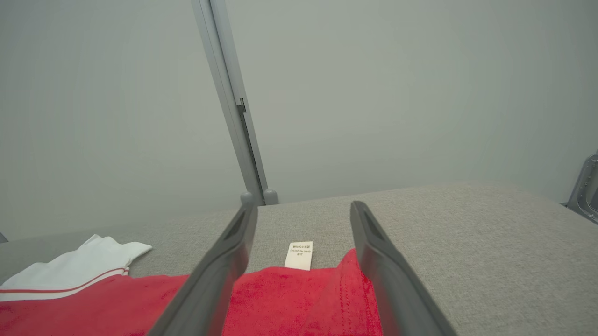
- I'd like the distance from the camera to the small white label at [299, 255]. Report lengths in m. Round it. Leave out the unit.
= 0.23
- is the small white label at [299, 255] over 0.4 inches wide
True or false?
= True
